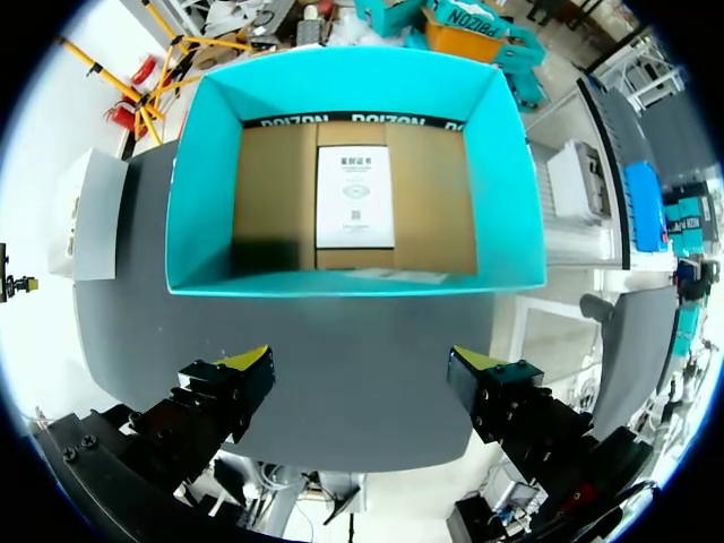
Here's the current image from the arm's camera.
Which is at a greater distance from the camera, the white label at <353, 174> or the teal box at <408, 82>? The white label.
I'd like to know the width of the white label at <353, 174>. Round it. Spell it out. Eleven centimetres.
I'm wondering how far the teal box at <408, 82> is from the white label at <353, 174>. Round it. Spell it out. Seventeen centimetres.
